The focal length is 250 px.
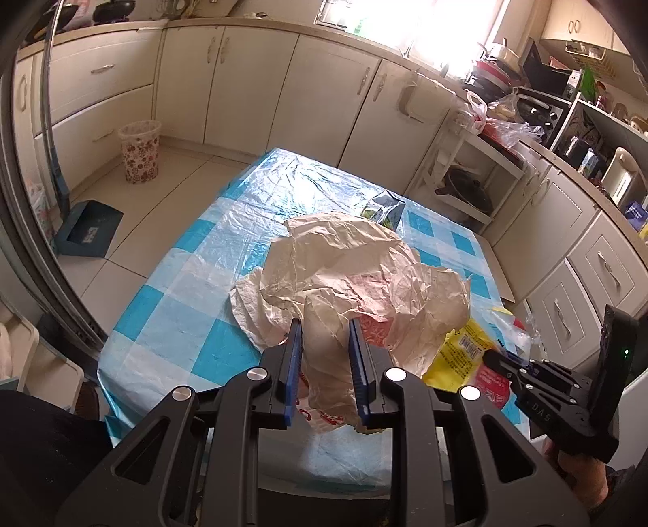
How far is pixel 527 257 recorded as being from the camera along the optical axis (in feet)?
2.33

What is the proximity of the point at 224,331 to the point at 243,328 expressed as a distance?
16mm

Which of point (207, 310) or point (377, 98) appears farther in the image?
point (377, 98)

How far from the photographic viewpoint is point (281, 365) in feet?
0.27

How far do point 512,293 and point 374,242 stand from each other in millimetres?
914

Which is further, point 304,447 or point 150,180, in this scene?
point 150,180

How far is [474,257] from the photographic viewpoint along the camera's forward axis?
434mm

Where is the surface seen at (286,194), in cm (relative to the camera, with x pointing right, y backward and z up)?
(-5.4, -36.4, 10.3)

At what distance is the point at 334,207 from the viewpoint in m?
0.38

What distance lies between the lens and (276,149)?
45.9 centimetres

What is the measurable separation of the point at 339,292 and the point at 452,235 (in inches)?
16.65

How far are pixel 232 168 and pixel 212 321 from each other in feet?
3.78

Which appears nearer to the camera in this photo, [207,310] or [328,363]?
[328,363]

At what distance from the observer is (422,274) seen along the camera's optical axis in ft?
0.53

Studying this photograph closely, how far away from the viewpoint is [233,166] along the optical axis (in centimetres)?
117.0

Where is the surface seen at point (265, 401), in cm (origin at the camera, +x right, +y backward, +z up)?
(-1.7, -6.7, -4.3)

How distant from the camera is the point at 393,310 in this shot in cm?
13.4
